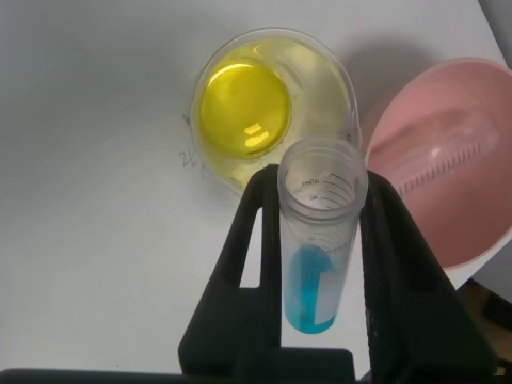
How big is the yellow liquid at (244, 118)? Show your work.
Physical size ~ 6.8 cm
Opposite edges: (244, 61), (244, 157)
Size in pixels = 157 - 61 = 96 px
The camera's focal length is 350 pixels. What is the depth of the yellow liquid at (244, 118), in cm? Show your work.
Depth = focal length * physical size / size in pixels = 350 * 6.8 / 96 = 24.8 cm
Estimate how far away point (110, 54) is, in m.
0.224
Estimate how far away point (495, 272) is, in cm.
66.8
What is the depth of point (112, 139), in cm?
23.7
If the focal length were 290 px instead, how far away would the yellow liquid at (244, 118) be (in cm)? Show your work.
Depth = focal length * physical size / size in pixels = 290 * 6.8 / 96 = 20.5 cm
